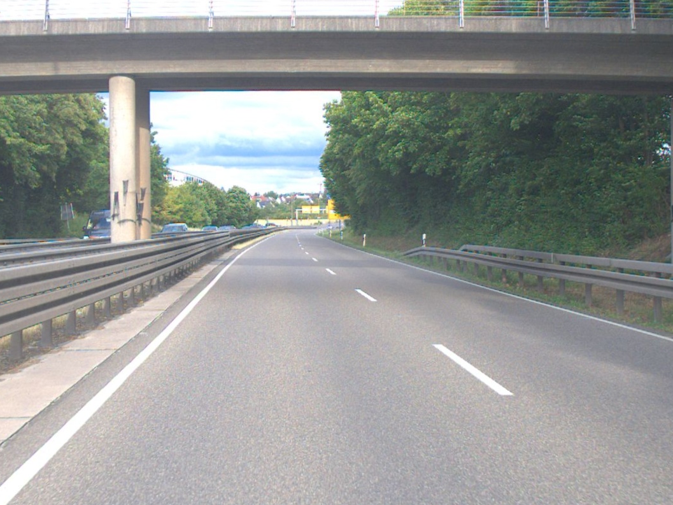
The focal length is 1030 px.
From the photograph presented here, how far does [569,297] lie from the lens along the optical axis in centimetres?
2345

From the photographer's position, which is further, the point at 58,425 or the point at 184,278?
the point at 184,278

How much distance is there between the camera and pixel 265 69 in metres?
23.4

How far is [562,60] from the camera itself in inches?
910

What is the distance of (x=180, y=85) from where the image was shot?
2623cm

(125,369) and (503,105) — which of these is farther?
(503,105)

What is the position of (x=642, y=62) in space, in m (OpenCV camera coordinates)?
(6.84, -4.04, 23.08)

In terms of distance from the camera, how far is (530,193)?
145 feet

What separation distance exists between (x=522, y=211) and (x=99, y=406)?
3672 centimetres

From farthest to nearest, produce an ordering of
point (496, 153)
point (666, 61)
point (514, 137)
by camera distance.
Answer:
point (496, 153)
point (514, 137)
point (666, 61)

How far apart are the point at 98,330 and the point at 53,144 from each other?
50698mm

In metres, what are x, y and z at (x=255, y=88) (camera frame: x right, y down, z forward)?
(-2.11, -4.05, 26.53)

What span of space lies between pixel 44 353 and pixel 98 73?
12555 mm

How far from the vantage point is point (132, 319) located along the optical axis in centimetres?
1644

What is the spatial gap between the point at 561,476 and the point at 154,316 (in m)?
11.5

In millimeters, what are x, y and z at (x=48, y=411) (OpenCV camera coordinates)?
(-2346, 1234, 8355)

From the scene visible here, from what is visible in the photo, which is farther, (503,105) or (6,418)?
(503,105)

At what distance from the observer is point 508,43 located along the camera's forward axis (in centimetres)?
2245

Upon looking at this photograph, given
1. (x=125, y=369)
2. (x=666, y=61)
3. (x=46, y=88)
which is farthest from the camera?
(x=46, y=88)

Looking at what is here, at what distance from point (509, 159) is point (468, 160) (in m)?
2.54

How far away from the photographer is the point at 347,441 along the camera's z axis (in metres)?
7.32

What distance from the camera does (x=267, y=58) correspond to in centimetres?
2318

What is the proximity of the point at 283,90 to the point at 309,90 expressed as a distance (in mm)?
715
